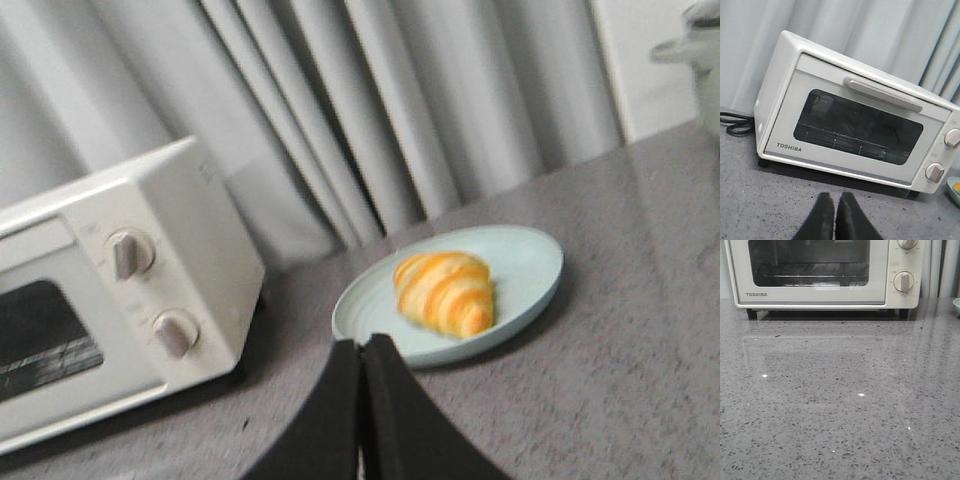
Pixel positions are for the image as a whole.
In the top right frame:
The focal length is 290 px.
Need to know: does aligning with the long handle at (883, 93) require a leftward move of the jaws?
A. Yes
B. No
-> B
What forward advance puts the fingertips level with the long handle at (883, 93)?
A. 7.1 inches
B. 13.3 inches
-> B
